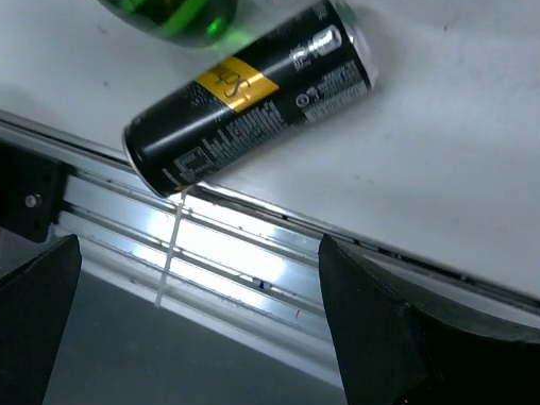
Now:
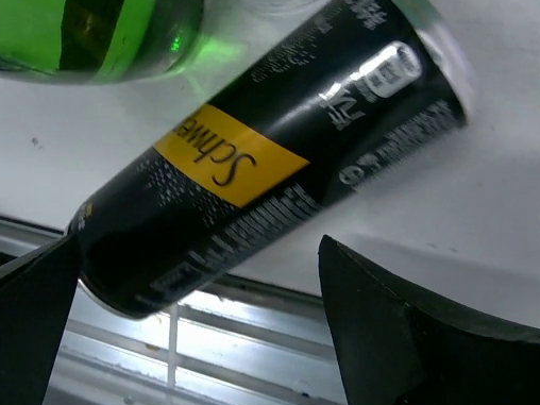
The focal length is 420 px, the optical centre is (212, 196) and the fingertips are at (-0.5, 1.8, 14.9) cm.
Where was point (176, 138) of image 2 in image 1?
[206, 73]
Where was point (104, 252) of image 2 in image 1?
[149, 136]
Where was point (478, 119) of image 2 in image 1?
[379, 90]
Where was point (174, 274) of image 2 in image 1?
[190, 155]
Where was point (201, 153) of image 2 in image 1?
[219, 78]
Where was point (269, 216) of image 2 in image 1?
[253, 121]
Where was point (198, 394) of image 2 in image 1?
[185, 278]
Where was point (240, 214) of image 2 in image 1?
[237, 116]
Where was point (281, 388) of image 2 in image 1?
[245, 276]
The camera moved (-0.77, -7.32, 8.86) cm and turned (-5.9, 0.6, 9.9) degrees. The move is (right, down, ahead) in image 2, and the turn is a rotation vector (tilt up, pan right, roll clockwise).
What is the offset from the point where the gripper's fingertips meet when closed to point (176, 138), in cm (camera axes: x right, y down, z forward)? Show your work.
Match in image 1: (206, 73)
Lens distortion: small
Corrected for the turn = (206, 73) rotated by (5.9, -0.6, -9.9) degrees = (176, 28)
Parallax in y = 28 - 138 = -110 px
Pixels from centre = 28 - 196 = -168 px
Depth = (focal length × move down - pixels from centre × move ahead) / parallax = (420 × (-7.32) - (-168) × 8.86) / (-110) = (-3074.4 - (-1488.48)) / (-110) = -1585.92 / (-110) = 14.4 cm
Right of the camera = (x - centre x) × depth / focal length = (176 - 212) × 14.4 / 420 = -1.2 cm
Down from the camera = (y - centre y) × depth / focal length = (138 - 196) × 14.4 / 420 = -2.0 cm
From the fingertips = (right, down, depth) - fingertips = (-1.2, -2.0, 14.4) - (-0.5, 1.8, 14.9) = (-0.7, -3.8, -0.5) cm
If I closed now, would that point be between the fingertips? no
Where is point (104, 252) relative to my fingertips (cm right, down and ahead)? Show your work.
Match in image 1: (149, 136)
Lens distortion: small
Corrected for the turn = (149, 136) rotated by (5.9, -0.6, -9.9) degrees = (130, 104)
Parallax in y = 104 - 252 = -148 px
Pixels from centre = 104 - 196 = -92 px
Depth = (focal length × move down - pixels from centre × move ahead) / parallax = (420 × (-7.32) - (-92) × 8.86) / (-148) = (-3074.4 - (-815.12)) / (-148) = -2259.28 / (-148) = 15.3 cm
Right of the camera = (x - centre x) × depth / focal length = (104 - 212) × 15.3 / 420 = -3.9 cm
Down from the camera = (y - centre y) × depth / focal length = (252 - 196) × 15.3 / 420 = 2.0 cm
From the fingertips = (right, down, depth) - fingertips = (-3.9, 2.0, 15.3) - (-0.5, 1.8, 14.9) = (-3.4, 0.2, 0.4) cm
If I closed now, would that point be between the fingertips? maybe
